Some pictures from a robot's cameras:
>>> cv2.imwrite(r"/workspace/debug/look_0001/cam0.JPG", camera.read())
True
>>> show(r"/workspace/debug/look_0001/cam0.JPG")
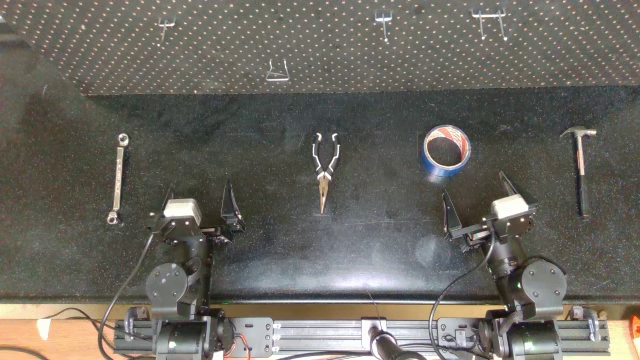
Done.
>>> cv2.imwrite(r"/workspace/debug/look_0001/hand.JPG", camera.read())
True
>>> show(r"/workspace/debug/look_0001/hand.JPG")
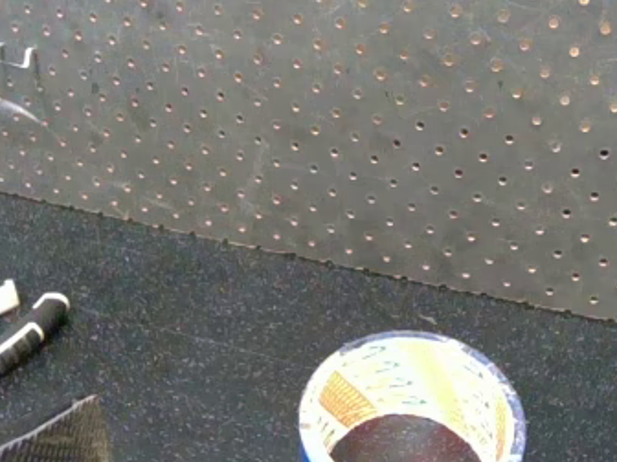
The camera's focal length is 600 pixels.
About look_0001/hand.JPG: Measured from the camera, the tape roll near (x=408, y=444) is 280 millimeters away.
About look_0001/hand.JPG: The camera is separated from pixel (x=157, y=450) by 287 millimeters.
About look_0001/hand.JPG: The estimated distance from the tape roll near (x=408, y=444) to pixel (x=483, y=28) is 213 millimeters.
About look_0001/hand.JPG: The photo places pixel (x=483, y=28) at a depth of 304 millimeters.
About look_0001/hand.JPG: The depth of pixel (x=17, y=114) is 462 millimeters.
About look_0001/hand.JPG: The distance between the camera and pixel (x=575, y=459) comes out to 266 millimeters.
